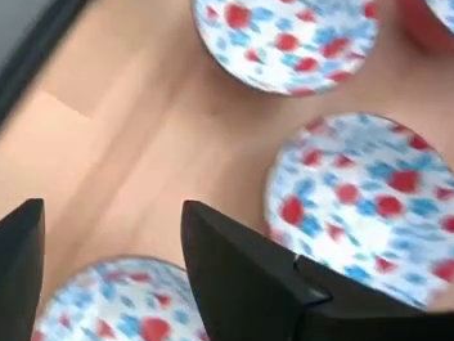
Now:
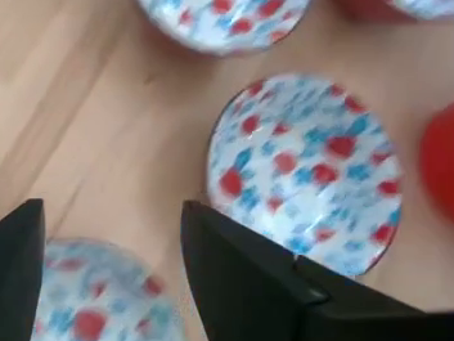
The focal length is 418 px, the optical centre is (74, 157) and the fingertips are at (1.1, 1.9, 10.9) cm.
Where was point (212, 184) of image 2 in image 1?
[271, 210]
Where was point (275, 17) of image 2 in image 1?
[341, 57]
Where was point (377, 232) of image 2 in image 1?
[441, 267]
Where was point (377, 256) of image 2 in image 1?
[442, 290]
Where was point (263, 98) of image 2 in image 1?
[324, 134]
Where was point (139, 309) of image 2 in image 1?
[197, 320]
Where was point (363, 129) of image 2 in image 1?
[428, 166]
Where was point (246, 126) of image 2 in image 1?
[307, 159]
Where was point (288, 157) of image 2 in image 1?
[351, 189]
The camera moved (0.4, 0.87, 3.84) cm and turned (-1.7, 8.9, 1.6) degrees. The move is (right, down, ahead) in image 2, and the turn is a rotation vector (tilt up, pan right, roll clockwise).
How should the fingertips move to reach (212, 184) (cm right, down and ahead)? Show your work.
Match in image 1: (271, 210)
Lens distortion: small, but the parallax is too slight for a reliable depth
Depth by eye ≈ 24.5 cm
Right of the camera = (x − centre x) × depth / focal length = (212 − 74) × 24.5 / 418 = 8.1 cm
Down from the camera = (y − centre y) × depth / focal length = (184 − 157) × 24.5 / 418 = 1.6 cm
Offset = (right, down, depth) − fingertips = (8.1, 1.6, 24.5) − (1.1, 1.9, 10.9) = (7.0, -0.3, 13.6) cm
Would the fingertips close on that exact spot? no
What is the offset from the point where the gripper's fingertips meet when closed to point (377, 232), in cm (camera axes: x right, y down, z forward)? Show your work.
Match in image 1: (441, 267)
Lens distortion: small
Without the rotation = (441, 267) rotated by (1.7, -8.9, -1.6) degrees = (340, 234)
Disparity in x = 340 − 377 = -37 px
Pixels from centre = 340 − 74 = 266 px
Depth = (focal length × move right − pixels from centre × move ahead) / disparity = (418 × 0.4 − 266 × 3.84) / (-37) = (167.2 − 1021.44) / (-37) = -854.24 / (-37) = 23.1 cm
Right of the camera ≈ 16.9 cm
Down from the camera ≈ 4.2 cm
Offset = (right, down, depth) − fingertips = (16.9, 4.2, 23.1) − (1.1, 1.9, 10.9) = (15.8, 2.3, 12.2) cm
Would the fingertips close on that exact spot? no
